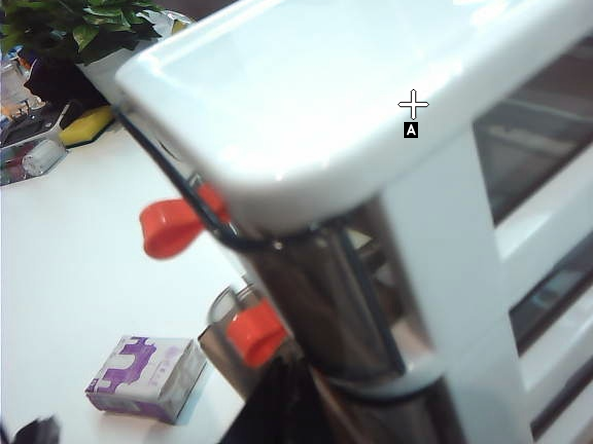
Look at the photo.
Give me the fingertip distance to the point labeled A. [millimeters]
Approximately 61 mm.

